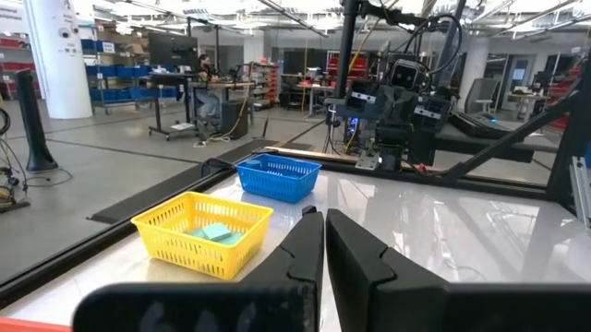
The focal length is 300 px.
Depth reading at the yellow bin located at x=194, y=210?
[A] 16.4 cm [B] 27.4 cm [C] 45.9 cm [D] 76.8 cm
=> [C] 45.9 cm
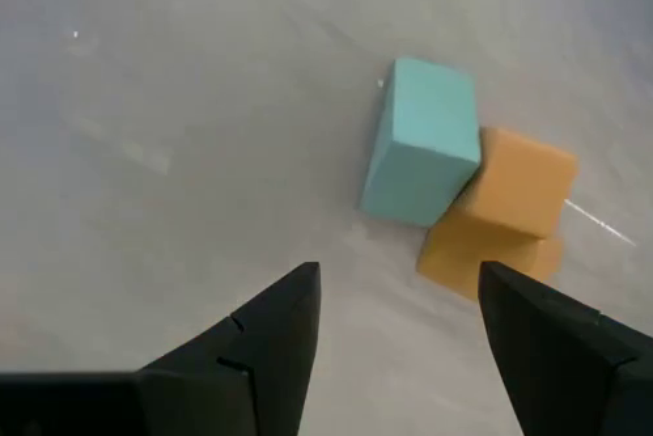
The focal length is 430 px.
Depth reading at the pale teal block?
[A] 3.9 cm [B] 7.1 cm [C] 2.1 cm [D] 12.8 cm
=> [D] 12.8 cm
